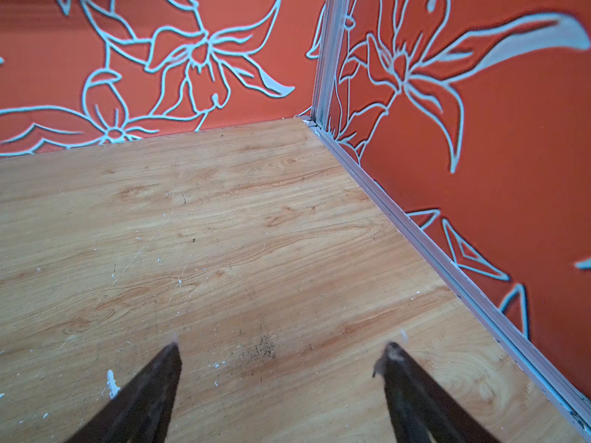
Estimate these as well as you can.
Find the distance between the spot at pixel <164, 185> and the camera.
roughly 39.4 cm
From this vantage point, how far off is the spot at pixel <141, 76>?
roughly 43.9 cm
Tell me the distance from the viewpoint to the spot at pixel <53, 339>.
roughly 23.5 cm
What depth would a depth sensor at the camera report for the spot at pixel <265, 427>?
roughly 21.3 cm
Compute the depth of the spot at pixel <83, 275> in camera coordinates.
roughly 28.1 cm
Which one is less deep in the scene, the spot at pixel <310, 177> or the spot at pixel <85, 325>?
the spot at pixel <85, 325>
